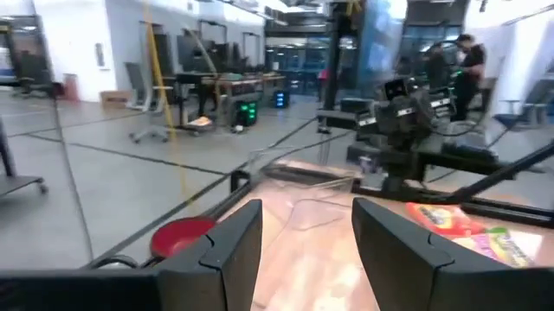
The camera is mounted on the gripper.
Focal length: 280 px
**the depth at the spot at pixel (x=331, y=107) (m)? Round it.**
1.2

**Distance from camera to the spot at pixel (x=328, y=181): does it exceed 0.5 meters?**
yes

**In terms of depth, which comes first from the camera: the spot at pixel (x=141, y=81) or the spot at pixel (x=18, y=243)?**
spot at pixel (x=18, y=243)

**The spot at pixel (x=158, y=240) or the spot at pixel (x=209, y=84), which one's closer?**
spot at pixel (x=158, y=240)

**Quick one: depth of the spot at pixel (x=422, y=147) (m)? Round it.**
1.0

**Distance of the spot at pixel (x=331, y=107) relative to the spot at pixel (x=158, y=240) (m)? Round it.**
1.0

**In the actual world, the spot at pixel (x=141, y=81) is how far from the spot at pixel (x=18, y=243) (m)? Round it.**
2.5

